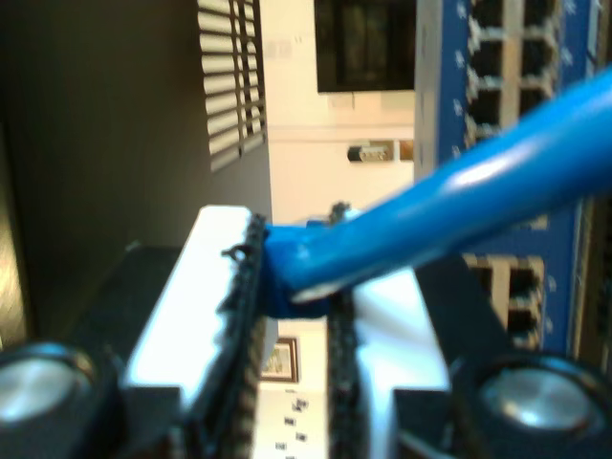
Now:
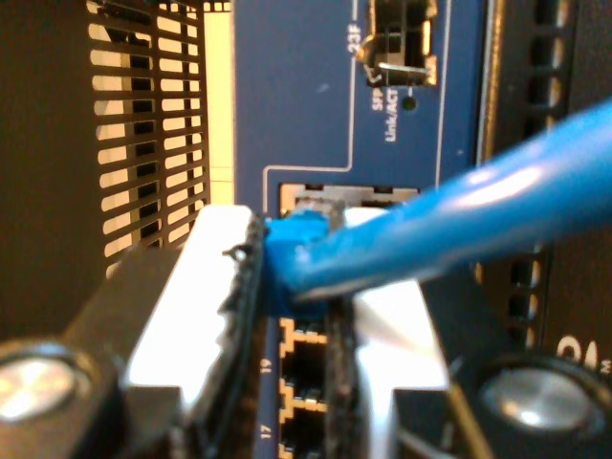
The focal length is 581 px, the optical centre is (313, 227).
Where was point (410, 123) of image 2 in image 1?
out of view
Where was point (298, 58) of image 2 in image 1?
out of view
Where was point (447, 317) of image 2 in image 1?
on the gripper
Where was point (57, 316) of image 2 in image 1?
[183, 173]
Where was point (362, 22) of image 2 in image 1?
out of view
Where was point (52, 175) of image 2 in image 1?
[174, 51]
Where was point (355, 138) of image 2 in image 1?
out of view
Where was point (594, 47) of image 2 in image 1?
out of view
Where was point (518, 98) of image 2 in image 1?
out of view
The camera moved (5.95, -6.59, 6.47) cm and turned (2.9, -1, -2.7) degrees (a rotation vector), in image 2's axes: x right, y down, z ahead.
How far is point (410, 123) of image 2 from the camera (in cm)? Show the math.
In image 1: out of view, so can't triangulate
Depth by eye ≈ 10.4 cm
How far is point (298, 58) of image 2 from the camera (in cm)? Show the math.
In image 1: out of view, so can't triangulate
Depth by eye ≈ 10.5 cm
